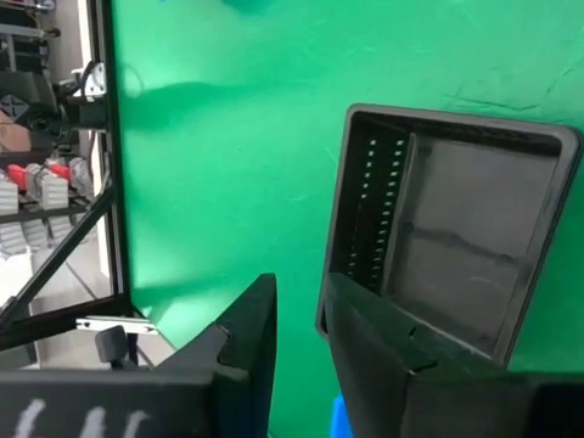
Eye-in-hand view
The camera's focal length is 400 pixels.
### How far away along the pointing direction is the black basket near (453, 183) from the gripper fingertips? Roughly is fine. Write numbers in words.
Fifteen centimetres

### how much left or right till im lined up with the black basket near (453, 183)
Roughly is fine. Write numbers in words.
Eleven centimetres to the right

